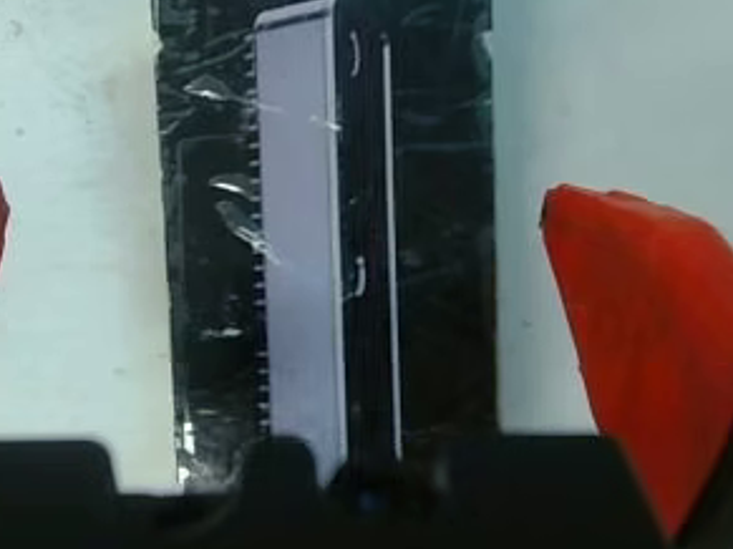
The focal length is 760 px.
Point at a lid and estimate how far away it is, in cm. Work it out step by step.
Location: (401, 91)
Edge pixels: (164, 207), (496, 190)
Span in the image = sqrt((496 - 164)**2 + (207 - 190)**2) = 332 px
True span ~ 5.5 cm
Depth = focal length * true span / span in the image = 760 * 5.5 / 332 = 12.6 cm
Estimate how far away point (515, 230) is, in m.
0.15
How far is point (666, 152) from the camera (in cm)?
14.6
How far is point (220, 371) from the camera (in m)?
0.13
